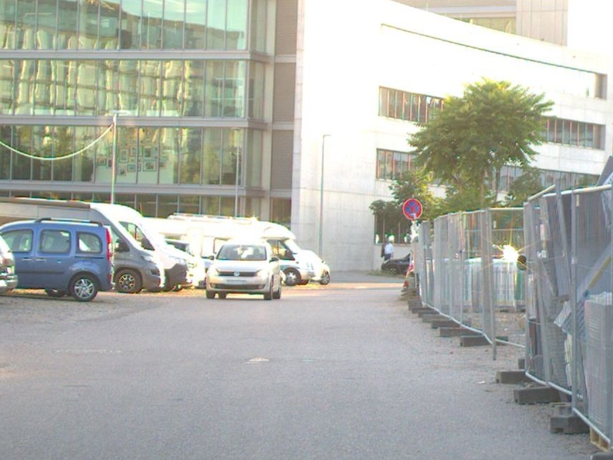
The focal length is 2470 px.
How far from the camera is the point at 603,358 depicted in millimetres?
19575

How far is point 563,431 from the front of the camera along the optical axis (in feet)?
72.7

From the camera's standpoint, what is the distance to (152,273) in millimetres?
70200

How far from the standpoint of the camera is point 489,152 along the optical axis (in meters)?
70.5
